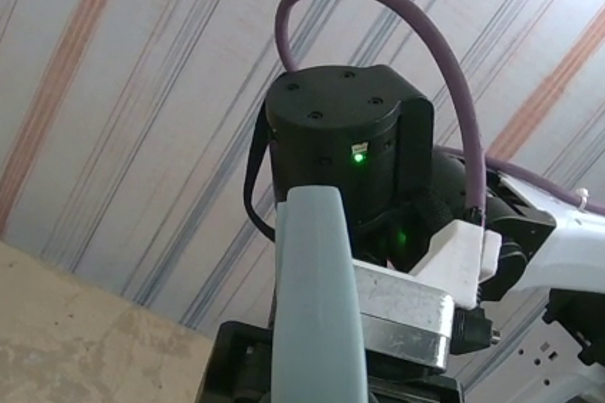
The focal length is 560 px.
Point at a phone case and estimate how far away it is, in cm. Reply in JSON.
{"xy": [316, 354], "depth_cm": 7.7}
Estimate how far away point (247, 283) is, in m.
0.806
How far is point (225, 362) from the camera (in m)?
0.210
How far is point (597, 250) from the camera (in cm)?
34.8
